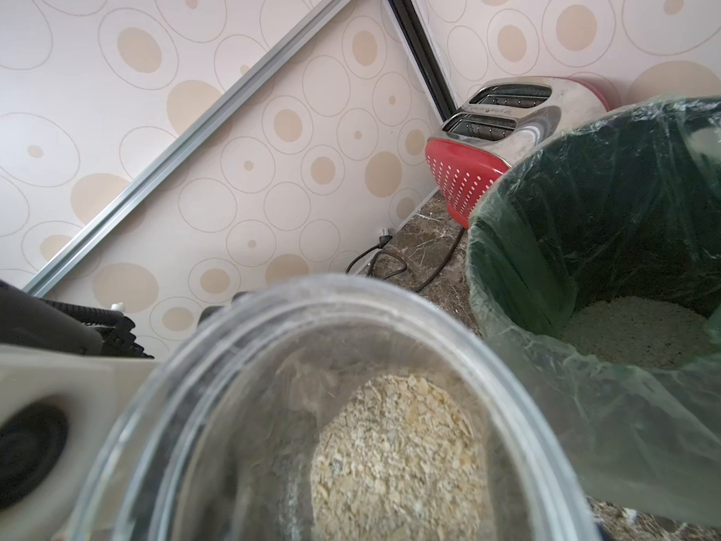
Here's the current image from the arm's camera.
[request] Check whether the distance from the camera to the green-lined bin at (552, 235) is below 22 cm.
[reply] No.
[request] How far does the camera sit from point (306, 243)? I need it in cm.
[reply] About 74.3 cm.
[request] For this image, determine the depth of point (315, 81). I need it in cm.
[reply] Roughly 62.1 cm.
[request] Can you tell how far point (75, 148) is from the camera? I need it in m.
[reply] Estimated at 0.515 m.
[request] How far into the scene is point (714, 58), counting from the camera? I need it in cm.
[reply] About 32.3 cm.
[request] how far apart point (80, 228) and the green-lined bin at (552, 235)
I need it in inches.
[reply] Looks like 29.0 in.
